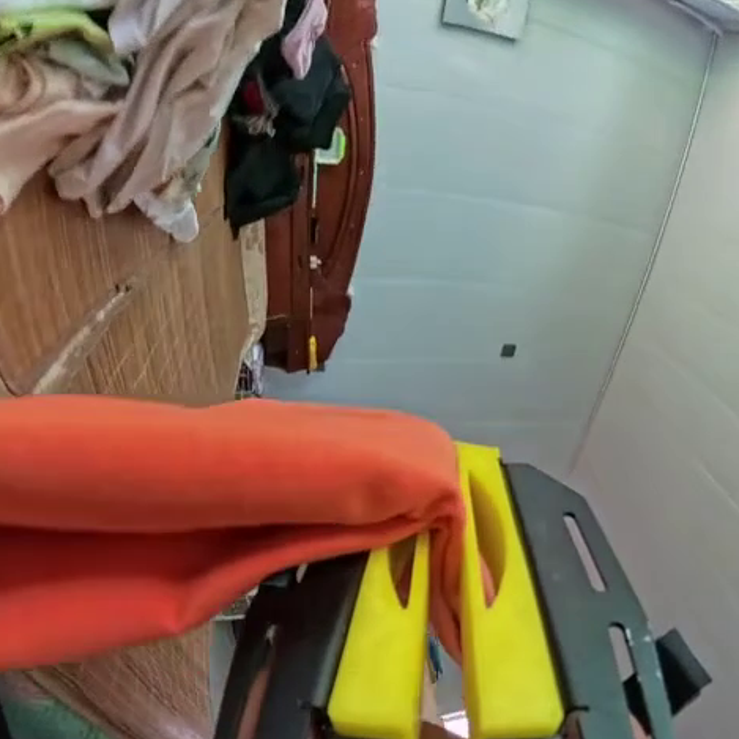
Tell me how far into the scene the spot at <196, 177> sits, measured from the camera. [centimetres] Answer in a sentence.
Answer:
In this image, the depth of the spot at <196, 177> is roughly 85.5 centimetres.
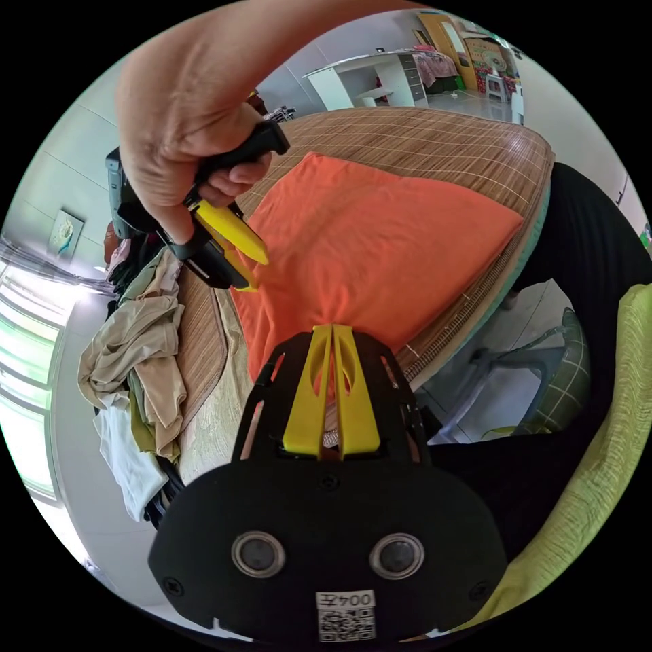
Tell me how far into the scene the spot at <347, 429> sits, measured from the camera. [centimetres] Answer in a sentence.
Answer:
In this image, the depth of the spot at <347, 429> is roughly 6.6 centimetres.
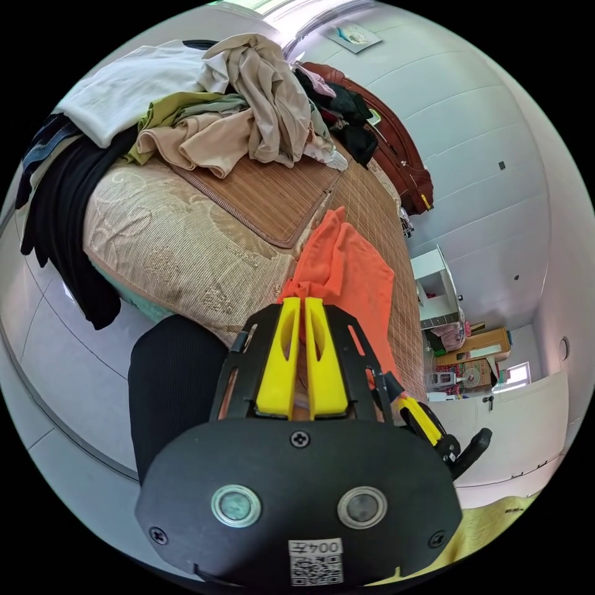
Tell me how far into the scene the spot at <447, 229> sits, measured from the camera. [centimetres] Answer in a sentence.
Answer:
In this image, the depth of the spot at <447, 229> is roughly 217.7 centimetres.
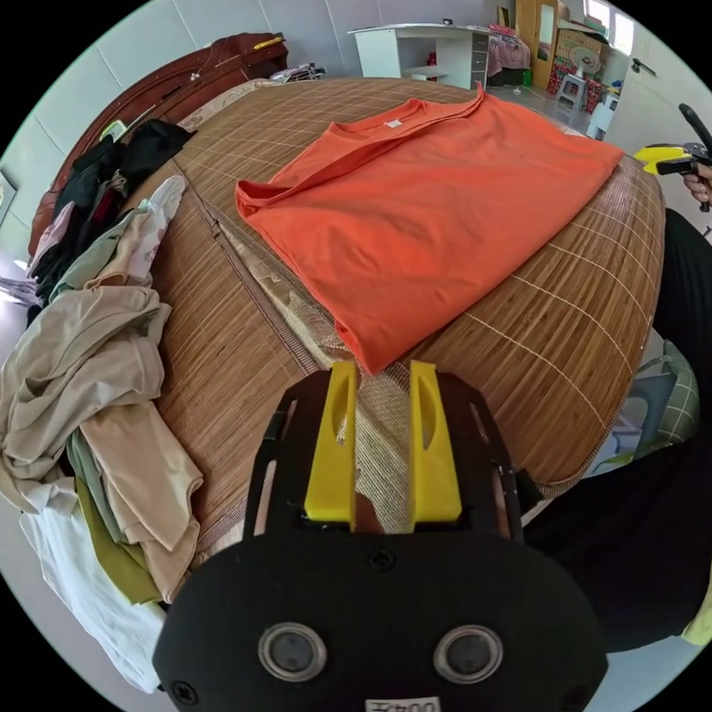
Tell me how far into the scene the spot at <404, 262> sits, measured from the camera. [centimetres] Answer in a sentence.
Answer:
In this image, the depth of the spot at <404, 262> is roughly 24.4 centimetres.
